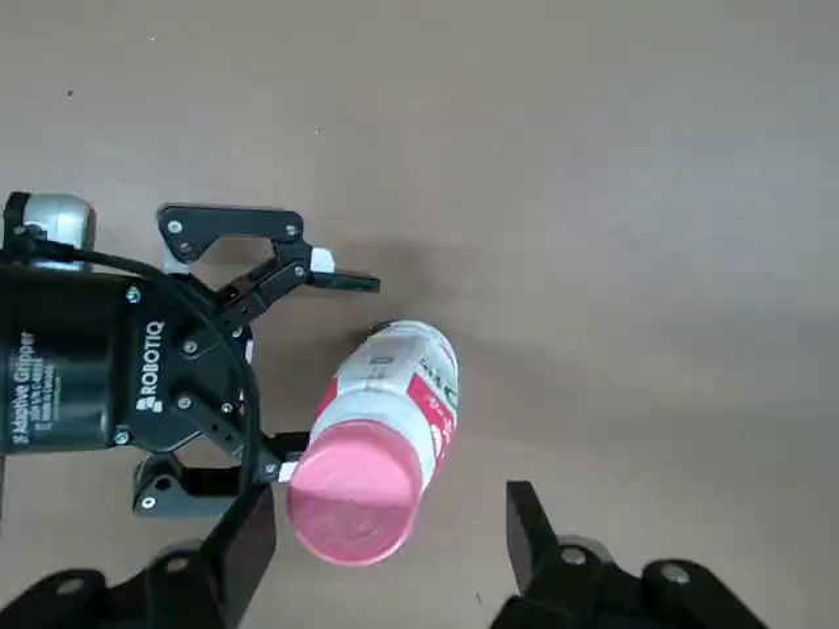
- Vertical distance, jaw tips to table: 0.190 metres.
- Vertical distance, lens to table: 0.339 metres.
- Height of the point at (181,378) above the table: 0.158 metres.
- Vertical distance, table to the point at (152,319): 0.162 metres.
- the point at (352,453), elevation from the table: 0.199 metres.
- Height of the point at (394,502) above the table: 0.200 metres.
